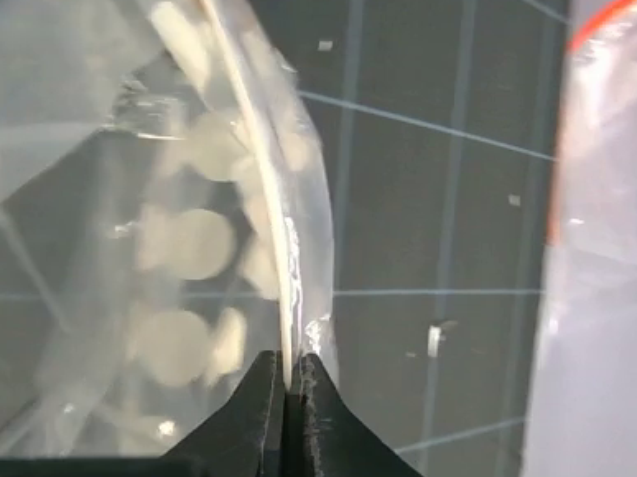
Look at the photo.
Of pixel x=557, y=351 and pixel x=15, y=122, is the latter farther from the camera? -> no
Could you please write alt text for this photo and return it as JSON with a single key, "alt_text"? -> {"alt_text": "Black gripper jaws at the edge of a clear plastic bag holding pale round pieces, above a dark surface marked with a light grid."}
Please determine whether pixel x=260, y=433 is closer to the camera than the point at x=99, y=226. -> yes
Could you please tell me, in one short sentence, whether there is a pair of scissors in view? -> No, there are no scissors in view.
Find the distance between pixel x=30, y=349 and the camera. I need it in cm. Leave out the unit. -> 26.4
Depth reading at pixel x=474, y=359 in cm? Leave out the unit. -> 48.4
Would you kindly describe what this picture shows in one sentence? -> A black gripper is at the edge of a clear plastic bag containing pale, round pieces over a dark gridded surface, with part of another translucent item with a red-orange edge visible on the right.
